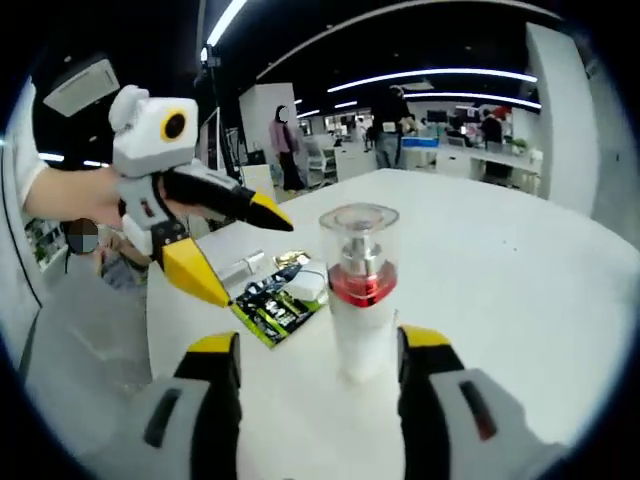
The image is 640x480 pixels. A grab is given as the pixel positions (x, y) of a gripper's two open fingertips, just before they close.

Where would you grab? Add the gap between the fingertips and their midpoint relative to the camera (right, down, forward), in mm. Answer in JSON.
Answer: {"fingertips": [[304, 264], [414, 258]], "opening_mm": 69, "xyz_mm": [25, 14, 125]}

